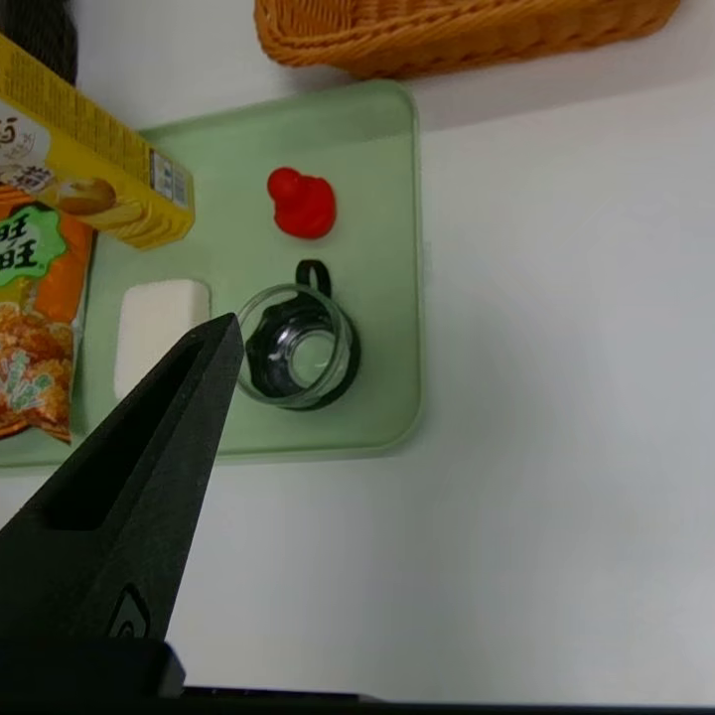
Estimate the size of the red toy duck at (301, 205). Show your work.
True span ≈ 4.2 cm
Edge pixels: (301, 174), (301, 237)
Apparent span = 237 − 174 = 63 px
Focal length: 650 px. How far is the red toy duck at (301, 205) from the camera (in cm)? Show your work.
Distance from the camera = focal length × true span / apparent span = 650 × 4.2 / 63 = 43.3 cm
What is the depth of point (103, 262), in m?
0.504
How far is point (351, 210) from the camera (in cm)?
45.6
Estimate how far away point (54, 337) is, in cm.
46.1
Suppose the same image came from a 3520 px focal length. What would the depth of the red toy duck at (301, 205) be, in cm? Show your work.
Distance from the camera = focal length × true span / apparent span = 3520 × 4.2 / 63 = 234.7 cm
